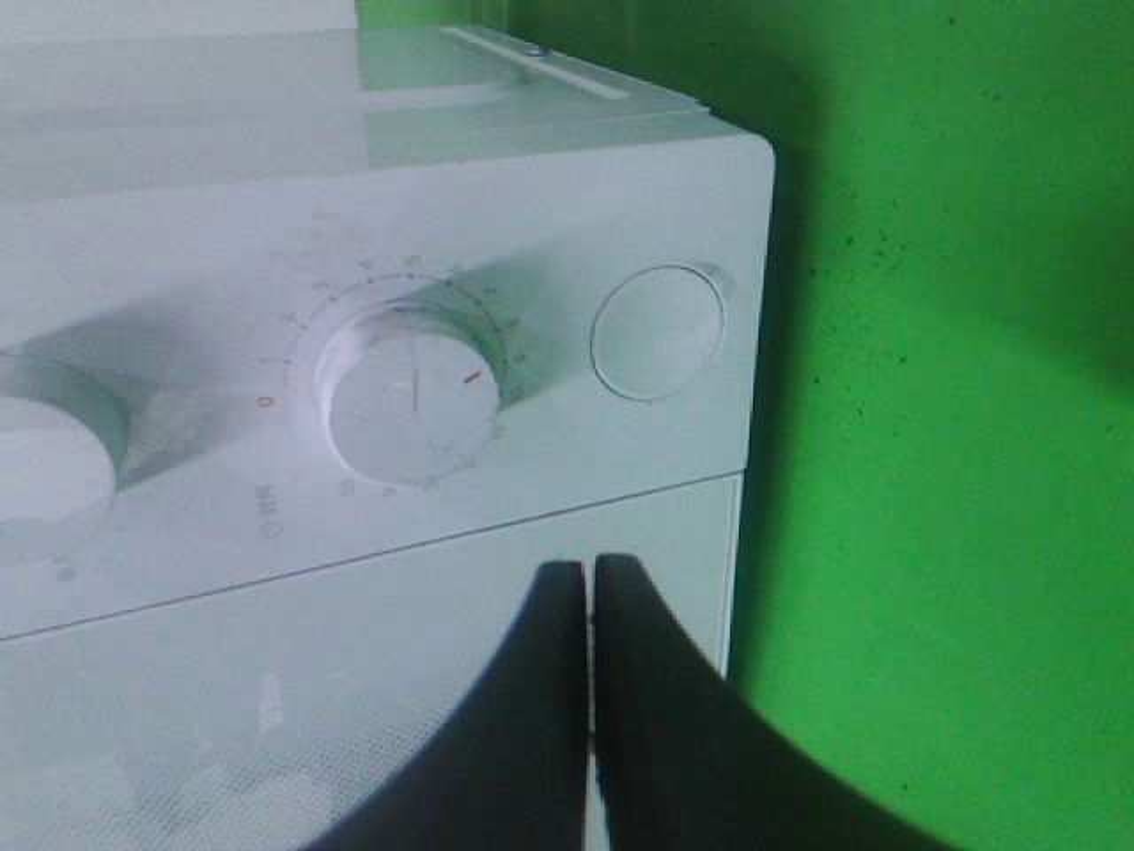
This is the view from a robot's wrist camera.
If this photo were cut into a left photo and a right photo, which one, right or left, would the power knob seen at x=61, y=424 mostly fit into?
(A) right
(B) left
(B)
Would moving the gripper rightward in the image take it from the round white button seen at x=660, y=327 toward the power knob?
(A) yes
(B) no
(B)
